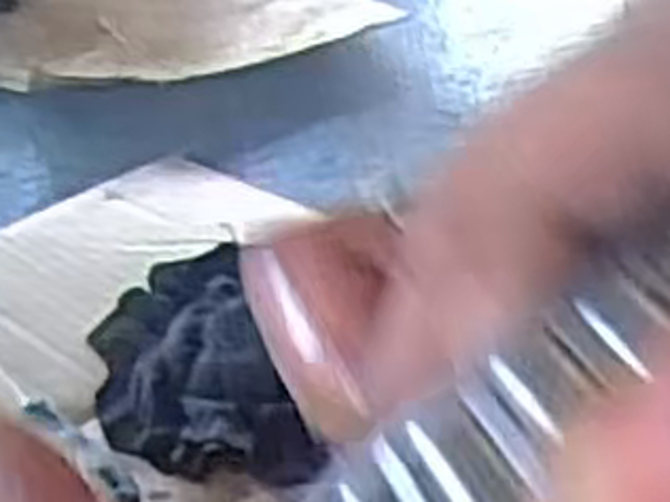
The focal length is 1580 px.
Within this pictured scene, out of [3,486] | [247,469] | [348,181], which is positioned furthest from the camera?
[348,181]

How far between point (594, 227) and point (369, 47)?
0.959m

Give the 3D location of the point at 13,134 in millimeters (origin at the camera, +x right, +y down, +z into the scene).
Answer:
(-220, -80, 1080)

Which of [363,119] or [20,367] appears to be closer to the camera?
[20,367]

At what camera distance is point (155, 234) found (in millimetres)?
943

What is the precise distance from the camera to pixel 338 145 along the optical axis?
1.031 metres

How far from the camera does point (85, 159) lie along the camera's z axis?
104.9 cm

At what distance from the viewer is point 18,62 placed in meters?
1.175

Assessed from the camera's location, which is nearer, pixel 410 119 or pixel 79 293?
pixel 79 293

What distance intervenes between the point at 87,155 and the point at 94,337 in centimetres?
21.3

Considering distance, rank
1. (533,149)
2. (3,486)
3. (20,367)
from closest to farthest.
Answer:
(533,149), (3,486), (20,367)

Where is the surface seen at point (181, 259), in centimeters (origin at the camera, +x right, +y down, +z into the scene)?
(-8.9, 0.5, 90.9)

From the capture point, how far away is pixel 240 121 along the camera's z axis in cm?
104.3

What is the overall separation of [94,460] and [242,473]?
7.2 cm

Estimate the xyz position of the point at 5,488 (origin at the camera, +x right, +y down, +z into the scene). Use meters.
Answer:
(-0.041, 0.030, 0.197)

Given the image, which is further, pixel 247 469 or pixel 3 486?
pixel 247 469

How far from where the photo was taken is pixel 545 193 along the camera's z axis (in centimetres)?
16.3

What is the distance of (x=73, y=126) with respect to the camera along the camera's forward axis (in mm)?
1059

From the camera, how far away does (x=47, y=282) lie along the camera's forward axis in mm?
907

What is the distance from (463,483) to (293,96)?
92.1cm

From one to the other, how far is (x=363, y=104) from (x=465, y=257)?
0.916m

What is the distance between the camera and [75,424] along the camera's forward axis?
2.627 ft

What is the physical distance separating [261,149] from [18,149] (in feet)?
0.566
